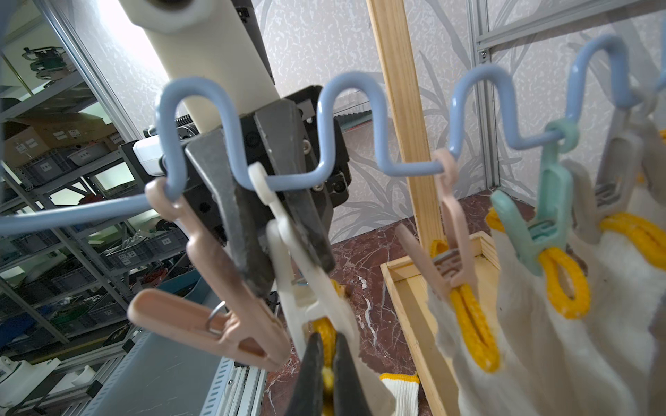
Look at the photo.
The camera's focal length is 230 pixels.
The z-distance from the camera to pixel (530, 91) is 21 inches.
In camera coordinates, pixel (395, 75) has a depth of 15 inches.
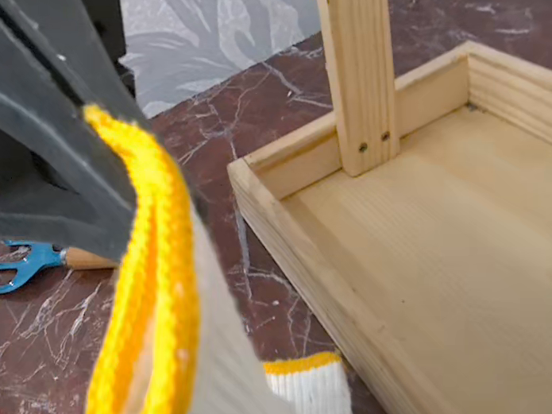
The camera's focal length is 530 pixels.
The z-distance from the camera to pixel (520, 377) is 13 inches.
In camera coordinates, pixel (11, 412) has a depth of 15 inches.
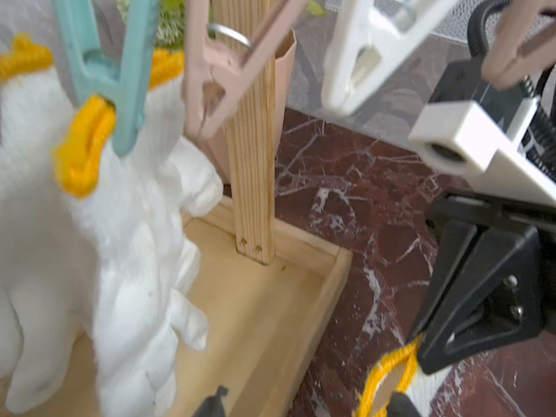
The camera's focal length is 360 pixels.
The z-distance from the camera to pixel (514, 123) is 7 inches.
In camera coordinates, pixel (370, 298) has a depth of 17 inches.
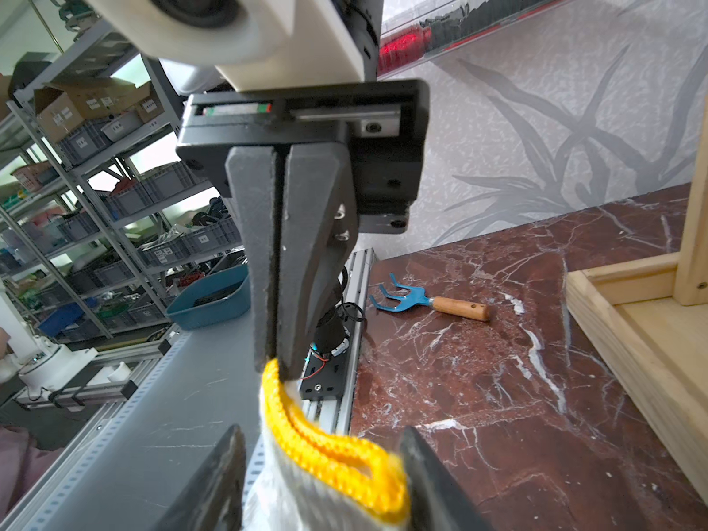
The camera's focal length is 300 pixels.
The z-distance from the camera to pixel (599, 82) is 22 inches.
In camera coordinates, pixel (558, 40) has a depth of 21 inches.
